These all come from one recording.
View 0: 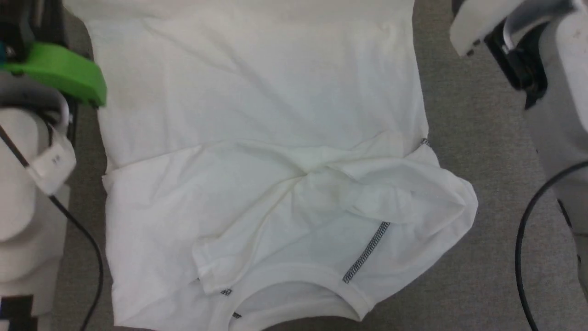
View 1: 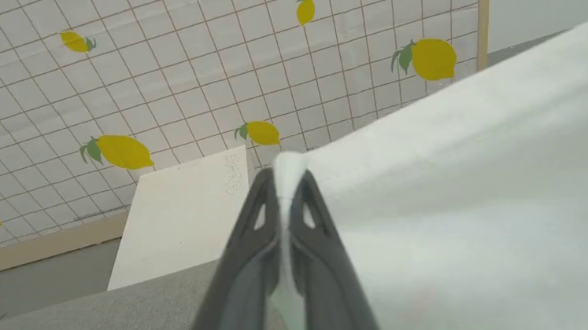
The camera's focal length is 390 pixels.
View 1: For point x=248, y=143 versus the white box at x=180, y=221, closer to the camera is the white box at x=180, y=221.
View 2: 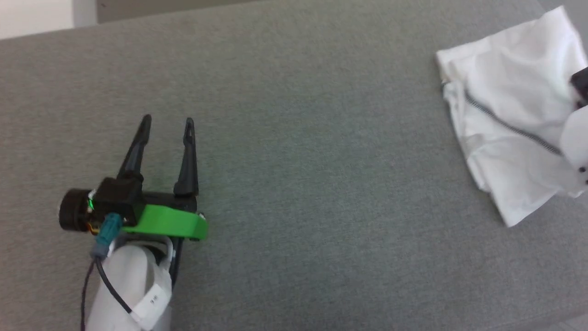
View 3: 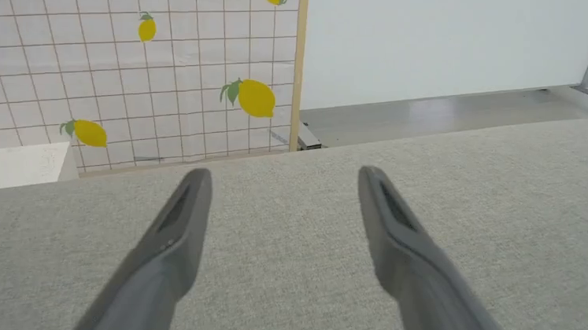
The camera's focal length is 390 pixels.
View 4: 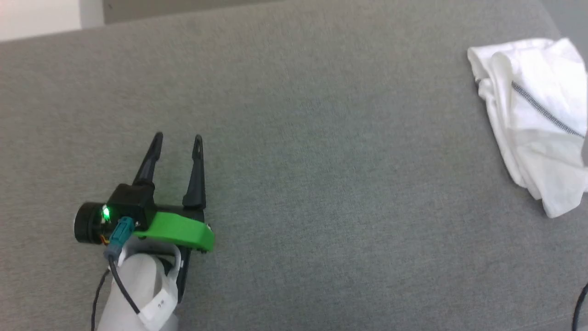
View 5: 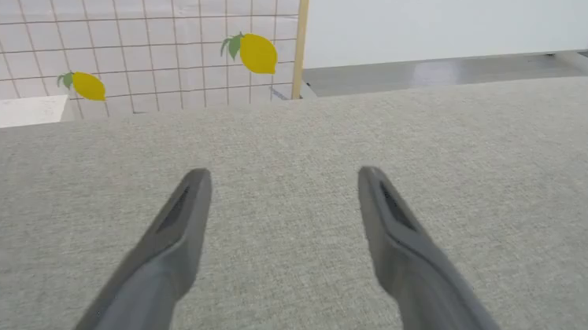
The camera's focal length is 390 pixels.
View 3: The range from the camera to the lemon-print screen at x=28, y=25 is 61.0cm.
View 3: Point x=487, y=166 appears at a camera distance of 33.1cm.
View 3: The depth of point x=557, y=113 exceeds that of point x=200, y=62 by 58.0cm.
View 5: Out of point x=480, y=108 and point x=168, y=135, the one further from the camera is point x=480, y=108.
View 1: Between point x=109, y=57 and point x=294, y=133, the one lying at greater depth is point x=294, y=133.
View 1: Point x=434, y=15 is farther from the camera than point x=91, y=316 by 42.3cm.
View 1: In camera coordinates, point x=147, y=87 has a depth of 65.1cm.
